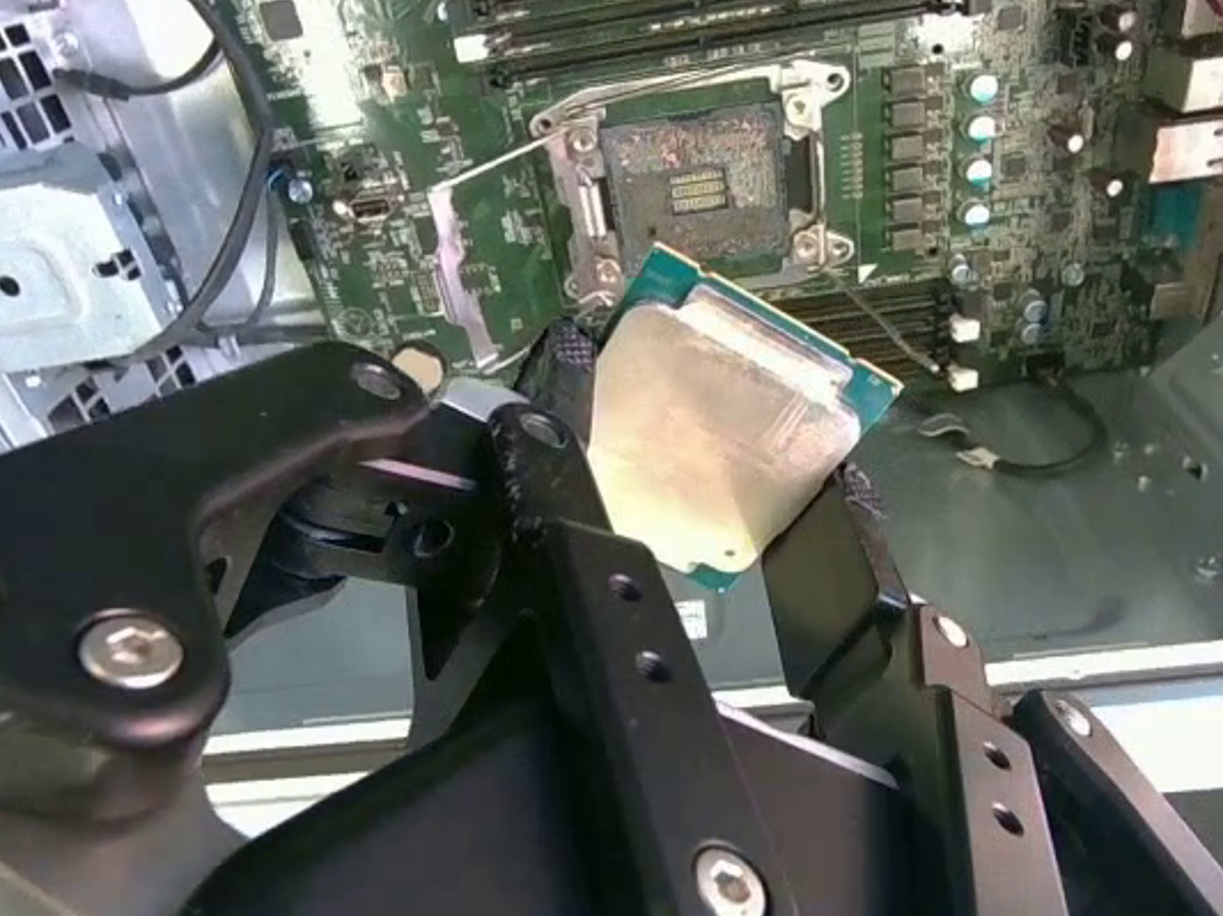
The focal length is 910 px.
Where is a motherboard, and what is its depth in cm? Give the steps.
Location: (951, 152)
Opposite edges: (283, 168), (1221, 168)
Span in the image = 1221 - 283 = 938 px
Real span ≈ 29.8 cm
Distance = focal length · real span / span in the image = 910 · 29.8 / 938 = 28.9 cm
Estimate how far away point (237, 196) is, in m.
0.325
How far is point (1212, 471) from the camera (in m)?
0.259
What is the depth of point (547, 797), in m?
0.070
